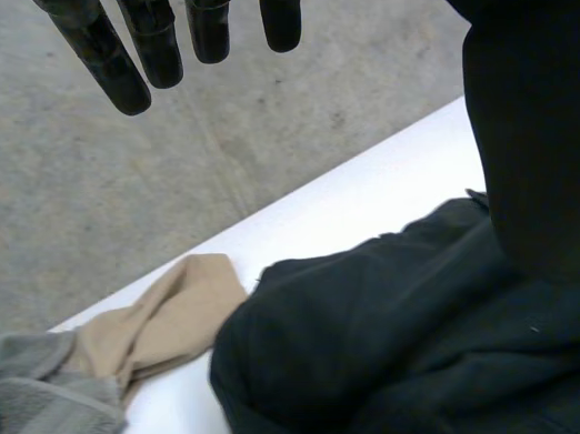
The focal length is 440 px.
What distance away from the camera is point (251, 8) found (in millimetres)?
627

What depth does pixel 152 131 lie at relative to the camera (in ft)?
1.975

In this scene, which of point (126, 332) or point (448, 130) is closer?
point (126, 332)

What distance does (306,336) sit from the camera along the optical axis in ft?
0.799

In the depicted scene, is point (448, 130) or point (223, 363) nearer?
point (223, 363)

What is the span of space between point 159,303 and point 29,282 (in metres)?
0.231

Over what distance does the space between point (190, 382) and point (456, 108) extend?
648 millimetres

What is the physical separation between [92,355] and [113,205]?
0.262 meters

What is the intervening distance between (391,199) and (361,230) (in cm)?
7.4

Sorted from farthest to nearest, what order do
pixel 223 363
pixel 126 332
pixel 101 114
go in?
pixel 101 114, pixel 126 332, pixel 223 363

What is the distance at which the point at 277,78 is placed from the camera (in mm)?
668

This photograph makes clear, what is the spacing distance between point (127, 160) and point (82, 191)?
70 mm

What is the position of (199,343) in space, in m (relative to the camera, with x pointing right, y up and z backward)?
(-0.079, -0.111, -0.382)

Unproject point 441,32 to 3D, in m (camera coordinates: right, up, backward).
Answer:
(0.273, 0.332, -0.774)

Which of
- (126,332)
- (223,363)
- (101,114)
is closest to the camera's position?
(223,363)

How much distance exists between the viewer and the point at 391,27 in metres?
0.729

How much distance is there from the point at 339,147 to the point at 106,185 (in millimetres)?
375

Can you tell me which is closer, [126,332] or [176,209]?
[126,332]

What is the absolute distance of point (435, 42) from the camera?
77.4cm

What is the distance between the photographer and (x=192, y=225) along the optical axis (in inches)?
25.81

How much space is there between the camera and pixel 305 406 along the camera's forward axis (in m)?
0.232

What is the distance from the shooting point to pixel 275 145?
2.266ft

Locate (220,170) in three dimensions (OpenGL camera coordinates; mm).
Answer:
(-105, 70, -660)
